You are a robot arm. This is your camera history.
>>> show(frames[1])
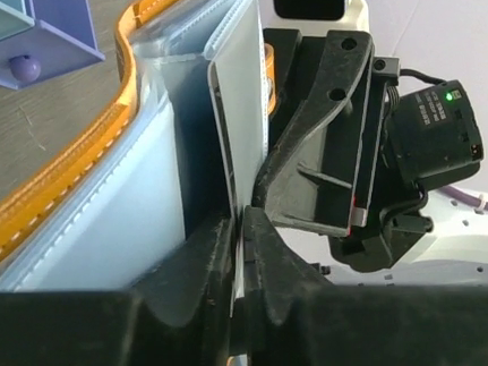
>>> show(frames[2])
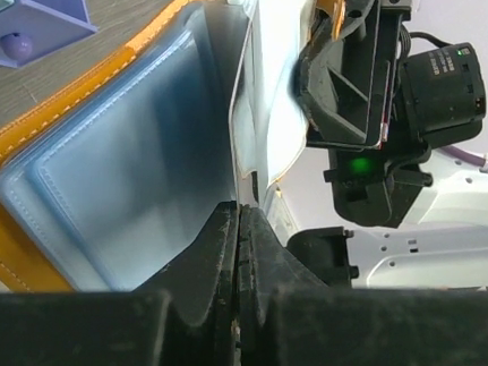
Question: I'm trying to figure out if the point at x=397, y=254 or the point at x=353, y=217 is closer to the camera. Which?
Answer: The point at x=353, y=217.

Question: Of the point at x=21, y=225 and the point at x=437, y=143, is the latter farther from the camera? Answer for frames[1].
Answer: Yep.

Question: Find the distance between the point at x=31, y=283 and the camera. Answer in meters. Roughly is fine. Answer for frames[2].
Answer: 0.13 m.

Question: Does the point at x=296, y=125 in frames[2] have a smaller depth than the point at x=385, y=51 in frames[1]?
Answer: Yep.

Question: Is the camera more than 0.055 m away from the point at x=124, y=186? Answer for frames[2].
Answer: Yep.

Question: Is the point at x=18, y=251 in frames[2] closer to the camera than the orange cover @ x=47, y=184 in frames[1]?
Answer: Nope.

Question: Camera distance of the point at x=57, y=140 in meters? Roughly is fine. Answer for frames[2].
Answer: 0.10 m.

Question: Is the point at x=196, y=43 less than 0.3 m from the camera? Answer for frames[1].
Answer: Yep.

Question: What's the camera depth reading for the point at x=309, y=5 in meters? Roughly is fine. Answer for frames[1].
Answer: 0.27 m.

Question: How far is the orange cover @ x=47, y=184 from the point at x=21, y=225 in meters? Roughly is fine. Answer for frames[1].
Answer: 0.01 m.

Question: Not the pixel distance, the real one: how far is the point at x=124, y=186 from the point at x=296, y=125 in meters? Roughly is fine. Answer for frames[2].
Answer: 0.10 m.

